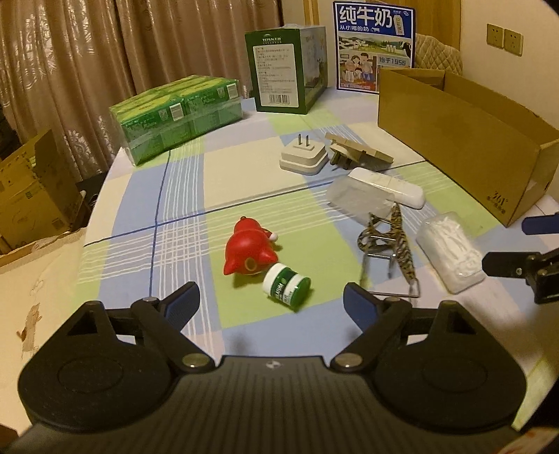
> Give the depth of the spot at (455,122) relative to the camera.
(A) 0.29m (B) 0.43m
(A)
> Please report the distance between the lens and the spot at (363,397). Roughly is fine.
0.05m
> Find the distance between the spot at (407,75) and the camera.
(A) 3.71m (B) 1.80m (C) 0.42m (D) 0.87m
(C)
